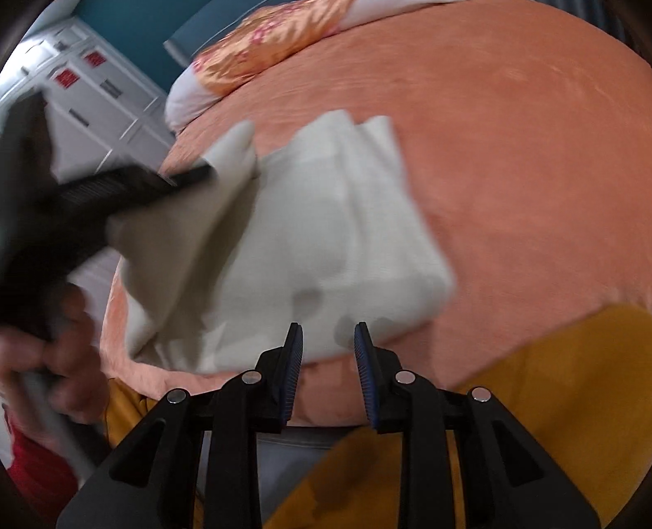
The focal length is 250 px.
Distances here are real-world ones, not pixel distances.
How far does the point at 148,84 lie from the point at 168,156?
1.502 meters

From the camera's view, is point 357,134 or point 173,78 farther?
point 173,78

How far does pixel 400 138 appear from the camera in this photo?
0.742 ft

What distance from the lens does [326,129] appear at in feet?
0.852

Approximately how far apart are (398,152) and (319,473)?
10.76 inches

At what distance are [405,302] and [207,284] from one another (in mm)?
184

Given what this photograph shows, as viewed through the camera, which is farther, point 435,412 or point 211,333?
point 211,333

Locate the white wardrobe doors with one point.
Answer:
(97, 78)

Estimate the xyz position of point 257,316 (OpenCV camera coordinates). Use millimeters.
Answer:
(-57, 44, 204)

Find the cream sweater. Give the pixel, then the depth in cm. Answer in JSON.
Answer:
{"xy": [336, 227], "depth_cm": 19.7}

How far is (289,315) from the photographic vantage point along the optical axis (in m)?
0.192

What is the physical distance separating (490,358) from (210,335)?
228mm

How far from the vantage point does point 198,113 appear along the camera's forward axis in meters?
0.943

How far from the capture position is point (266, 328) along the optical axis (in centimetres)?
19.7

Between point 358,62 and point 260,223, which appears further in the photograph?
point 358,62

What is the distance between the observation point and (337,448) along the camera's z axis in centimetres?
13.3

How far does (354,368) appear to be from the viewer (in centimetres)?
15.8

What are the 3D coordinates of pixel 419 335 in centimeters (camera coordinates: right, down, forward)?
(5.8, 4.4, 14.6)

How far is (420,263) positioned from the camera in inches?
6.25
